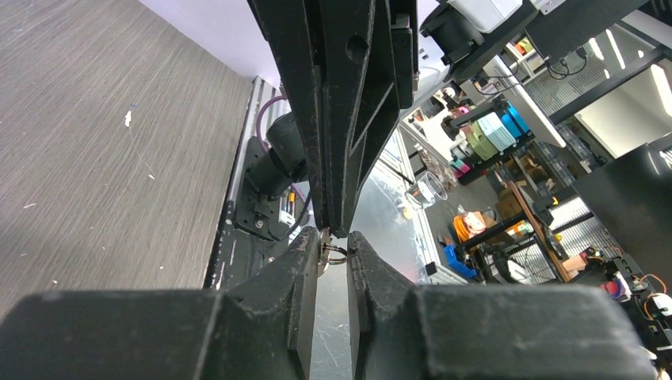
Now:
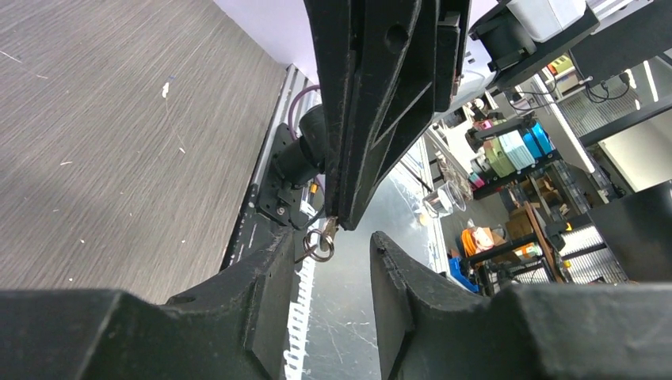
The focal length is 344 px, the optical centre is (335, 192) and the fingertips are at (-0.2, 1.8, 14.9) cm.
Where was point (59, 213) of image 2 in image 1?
[27, 257]
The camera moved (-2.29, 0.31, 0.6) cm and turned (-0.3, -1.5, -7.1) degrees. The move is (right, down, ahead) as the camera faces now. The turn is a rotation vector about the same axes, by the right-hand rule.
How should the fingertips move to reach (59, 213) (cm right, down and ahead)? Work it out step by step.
In image 1: (27, 257)
Lens distortion: small
With the camera's turn undone = (27, 257) rotated by (0.3, 1.5, 7.1) degrees = (38, 217)
Shift in x = 38 - 59 = -21 px
Pixels from centre = 38 - 335 = -297 px
Depth = (focal length * move right - pixels from centre * move ahead) / shift = (344 * (-2.29) - (-297) * 0.6) / (-21) = (-787.76 - (-178.2)) / (-21) = -609.56 / (-21) = 29.0 cm
Right of the camera: about -23.7 cm
Down from the camera: about 1.8 cm
From the fingertips = (right, down, depth) - fingertips = (-23.7, 1.8, 29.0) - (-0.2, 1.8, 14.9) = (-23.5, 0.0, 14.1) cm
Between the fingers? no
